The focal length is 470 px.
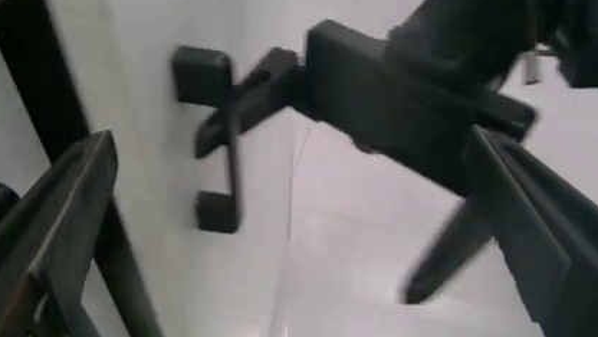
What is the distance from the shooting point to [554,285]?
0.091m

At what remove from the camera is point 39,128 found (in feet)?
0.572

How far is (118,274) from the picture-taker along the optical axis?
0.258 metres

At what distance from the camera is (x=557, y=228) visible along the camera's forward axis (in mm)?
93

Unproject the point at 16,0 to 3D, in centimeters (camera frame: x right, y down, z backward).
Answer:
(-9.6, -5.7, -15.1)

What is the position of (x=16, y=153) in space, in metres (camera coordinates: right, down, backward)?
(-0.104, -0.006, -0.165)

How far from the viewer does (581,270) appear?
86 millimetres

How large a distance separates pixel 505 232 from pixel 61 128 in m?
0.164

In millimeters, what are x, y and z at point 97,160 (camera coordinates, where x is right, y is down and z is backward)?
(-48, -2, -109)

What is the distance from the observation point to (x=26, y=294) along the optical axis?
7.4cm

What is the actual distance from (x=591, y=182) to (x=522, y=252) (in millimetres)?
1095

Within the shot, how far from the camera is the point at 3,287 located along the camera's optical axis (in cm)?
7.2

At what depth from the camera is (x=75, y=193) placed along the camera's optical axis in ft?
0.313

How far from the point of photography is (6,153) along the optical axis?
0.160 metres
